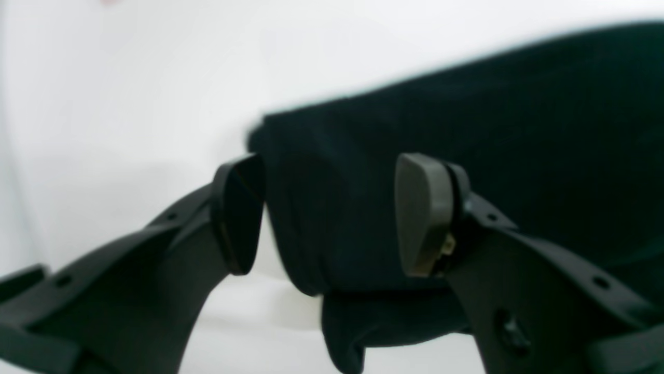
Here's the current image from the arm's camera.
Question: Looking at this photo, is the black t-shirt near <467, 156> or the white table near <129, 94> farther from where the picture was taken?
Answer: the white table

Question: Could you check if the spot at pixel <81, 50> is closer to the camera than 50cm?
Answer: yes

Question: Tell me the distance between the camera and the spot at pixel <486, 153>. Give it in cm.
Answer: 15.9cm

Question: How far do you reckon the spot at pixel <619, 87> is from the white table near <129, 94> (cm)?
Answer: 31.6cm

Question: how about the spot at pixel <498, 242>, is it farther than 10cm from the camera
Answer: no

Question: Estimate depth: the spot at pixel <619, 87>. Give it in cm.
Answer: 13.7cm

